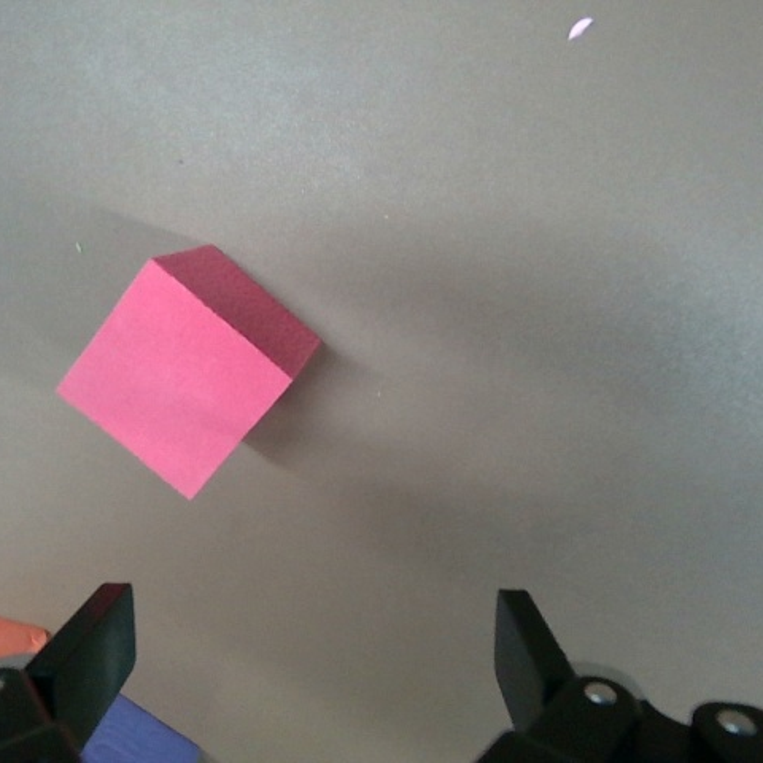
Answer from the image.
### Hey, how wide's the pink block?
2.3 inches.

